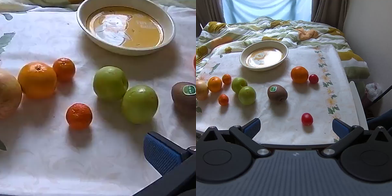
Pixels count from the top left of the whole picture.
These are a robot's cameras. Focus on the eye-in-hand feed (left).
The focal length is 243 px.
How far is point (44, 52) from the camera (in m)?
0.430
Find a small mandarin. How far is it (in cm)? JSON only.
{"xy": [79, 115], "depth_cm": 31.1}
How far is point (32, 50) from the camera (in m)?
0.434
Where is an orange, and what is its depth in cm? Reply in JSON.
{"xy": [37, 79], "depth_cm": 33.6}
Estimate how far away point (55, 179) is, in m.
0.279
